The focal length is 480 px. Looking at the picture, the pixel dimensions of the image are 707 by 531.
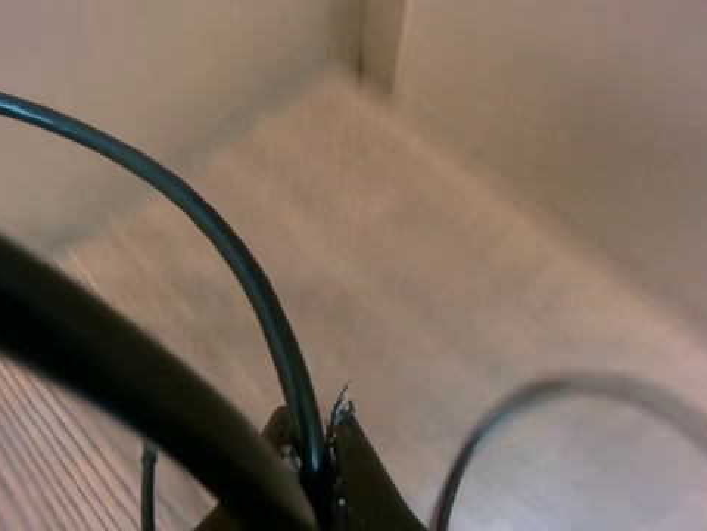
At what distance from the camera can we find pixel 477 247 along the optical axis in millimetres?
302

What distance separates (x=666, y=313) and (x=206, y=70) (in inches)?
12.51

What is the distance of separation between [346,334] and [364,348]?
13 mm

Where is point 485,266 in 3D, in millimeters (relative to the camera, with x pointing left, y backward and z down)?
(-80, -296, 0)

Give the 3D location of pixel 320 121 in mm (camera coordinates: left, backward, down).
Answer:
(25, -350, -105)

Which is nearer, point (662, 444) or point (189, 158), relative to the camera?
point (662, 444)

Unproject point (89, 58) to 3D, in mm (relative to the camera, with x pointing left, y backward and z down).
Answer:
(143, -249, -112)

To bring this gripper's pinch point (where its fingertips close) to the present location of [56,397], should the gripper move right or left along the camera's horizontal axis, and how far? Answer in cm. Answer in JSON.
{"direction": "left", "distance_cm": 15.8}

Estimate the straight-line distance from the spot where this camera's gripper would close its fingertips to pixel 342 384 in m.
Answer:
0.17

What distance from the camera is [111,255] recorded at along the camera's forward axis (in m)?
0.30

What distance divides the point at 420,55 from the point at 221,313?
20.5cm

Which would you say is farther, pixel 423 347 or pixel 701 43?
pixel 423 347

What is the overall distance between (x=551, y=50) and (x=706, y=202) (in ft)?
0.34

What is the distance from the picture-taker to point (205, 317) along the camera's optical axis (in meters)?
0.28

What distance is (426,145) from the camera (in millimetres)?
340

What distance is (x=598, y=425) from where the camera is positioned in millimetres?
253

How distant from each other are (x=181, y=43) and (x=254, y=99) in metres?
0.07

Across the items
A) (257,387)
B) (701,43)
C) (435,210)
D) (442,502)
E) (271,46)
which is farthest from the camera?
(271,46)

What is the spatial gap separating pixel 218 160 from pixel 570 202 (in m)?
0.23

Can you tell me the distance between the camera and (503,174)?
12.47 inches

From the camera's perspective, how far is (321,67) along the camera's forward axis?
372 mm

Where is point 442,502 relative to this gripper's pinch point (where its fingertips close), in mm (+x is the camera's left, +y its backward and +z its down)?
(-50, -140, 81)

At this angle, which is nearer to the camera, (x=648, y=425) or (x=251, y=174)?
(x=648, y=425)

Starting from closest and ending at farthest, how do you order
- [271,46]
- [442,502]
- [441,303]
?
[442,502] → [441,303] → [271,46]

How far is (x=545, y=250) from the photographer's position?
0.988ft

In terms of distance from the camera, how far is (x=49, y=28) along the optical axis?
0.23 meters

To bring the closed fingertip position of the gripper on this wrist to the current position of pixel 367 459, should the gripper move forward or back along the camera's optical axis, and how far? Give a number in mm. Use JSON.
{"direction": "back", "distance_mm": 24}
